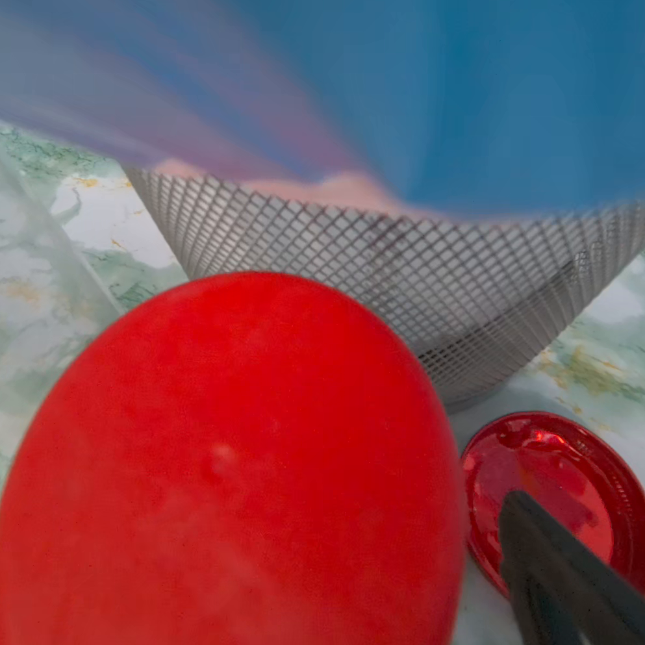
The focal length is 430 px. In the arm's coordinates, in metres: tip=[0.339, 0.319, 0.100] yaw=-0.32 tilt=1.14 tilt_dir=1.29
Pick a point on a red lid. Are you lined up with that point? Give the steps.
Red lid: pixel (535, 453)
Where the gripper would land if it went straight down: (287, 516)
Offset right in the picture: about 0.092 m
Offset up in the picture: about 0.036 m
Picture right, in the arm's axes = (cos(yaw), sin(yaw)) = (cos(-0.32), sin(-0.32)) = (0.949, -0.315)
Picture up, in the arm's axes = (-sin(yaw), cos(yaw)) = (0.315, 0.949)
Move = offset right * picture right + offset up * picture up = 0.092 * (0.949, -0.315) + 0.036 * (0.315, 0.949) = (0.099, 0.005) m
Target = tip + move = (0.339, 0.319) + (0.099, 0.005) = (0.438, 0.324) m
Distance to move = sqrt(0.099^2 + 0.005^2) = 0.099 m
Lined up (within 0.02 m)? 0.099 >= 0.02, so no
